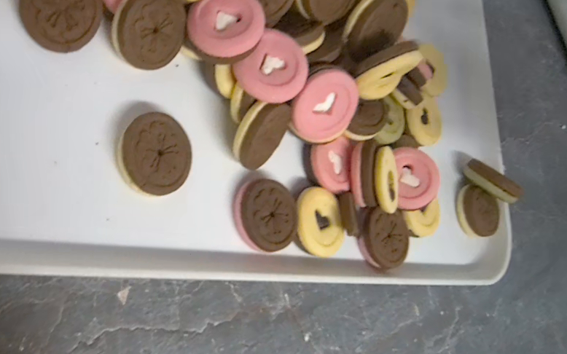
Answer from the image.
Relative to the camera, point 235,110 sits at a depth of 21.4 centimeters.
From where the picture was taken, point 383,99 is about 27.3 centimeters away.
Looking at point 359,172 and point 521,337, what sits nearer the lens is point 359,172.
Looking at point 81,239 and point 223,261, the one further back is point 223,261.
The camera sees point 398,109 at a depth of 30.4 centimeters.
